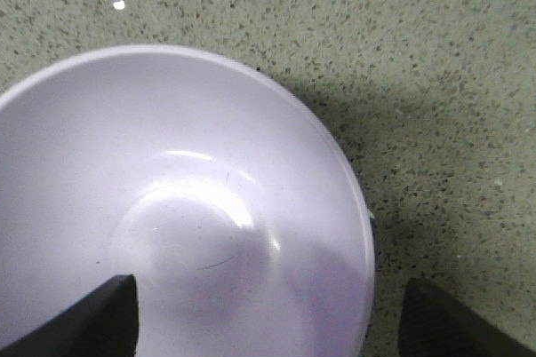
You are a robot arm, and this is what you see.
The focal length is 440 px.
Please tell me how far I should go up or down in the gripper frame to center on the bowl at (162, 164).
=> Move 0.8 inches up.
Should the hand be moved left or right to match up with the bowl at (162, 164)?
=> Going by the photo, left.
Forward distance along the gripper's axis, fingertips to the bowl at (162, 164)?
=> 2.7 inches or so.
